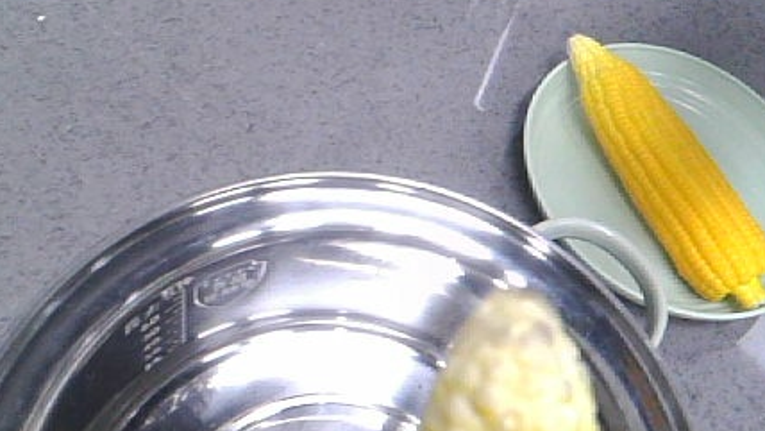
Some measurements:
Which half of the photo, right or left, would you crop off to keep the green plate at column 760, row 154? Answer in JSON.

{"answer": "left"}

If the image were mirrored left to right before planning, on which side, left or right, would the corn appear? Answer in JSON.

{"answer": "left"}

